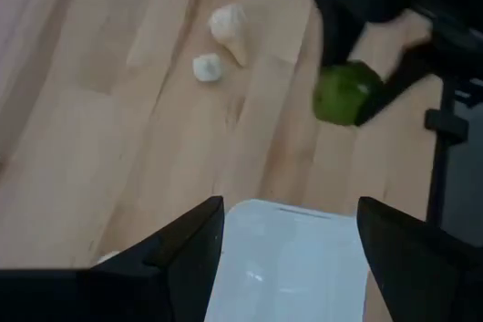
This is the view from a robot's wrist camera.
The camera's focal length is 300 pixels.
The lime-green fruit at (349, 80) lands on which side, right or left, if the image is flipped top-to-bottom?
Answer:
right
If the image centre were the origin and the x-axis pointed left, would the lime-green fruit at (349, 80)'s x value be positive or negative?
Answer:
negative
